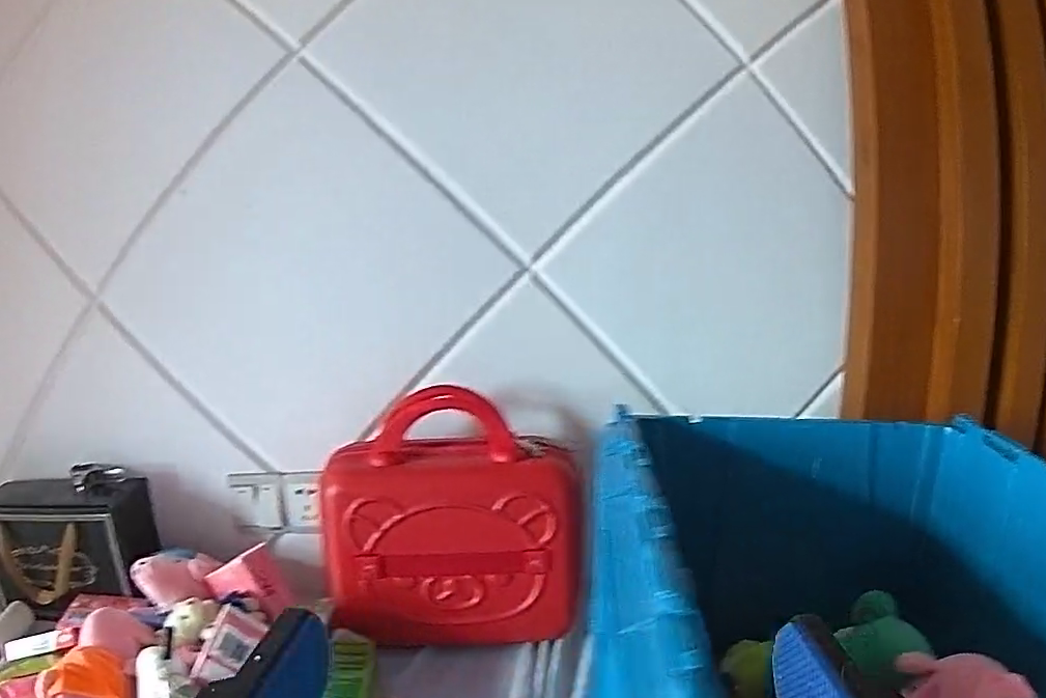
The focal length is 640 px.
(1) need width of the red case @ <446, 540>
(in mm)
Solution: Something like 279 mm.
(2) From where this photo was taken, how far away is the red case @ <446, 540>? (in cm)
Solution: 66.4 cm, roughly.
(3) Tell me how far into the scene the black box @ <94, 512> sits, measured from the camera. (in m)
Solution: Estimated at 0.651 m.
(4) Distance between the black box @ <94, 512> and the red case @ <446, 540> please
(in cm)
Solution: Around 46.0 cm, point to point.
